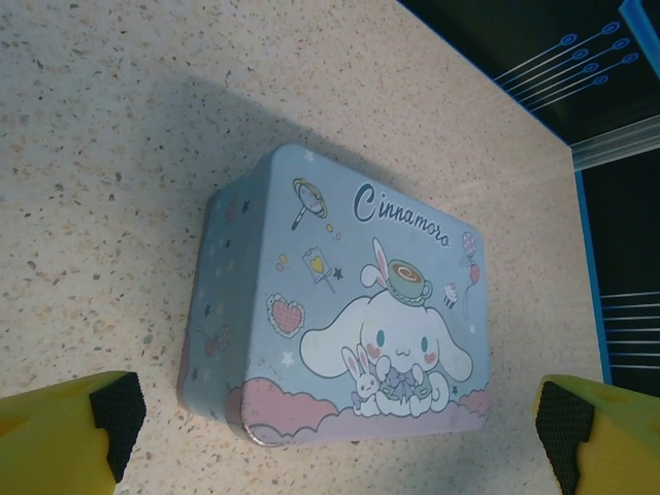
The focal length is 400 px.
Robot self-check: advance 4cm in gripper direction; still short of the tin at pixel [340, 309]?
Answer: yes
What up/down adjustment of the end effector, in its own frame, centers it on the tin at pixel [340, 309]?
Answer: down by 3.7cm
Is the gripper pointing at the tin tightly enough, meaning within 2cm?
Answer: no
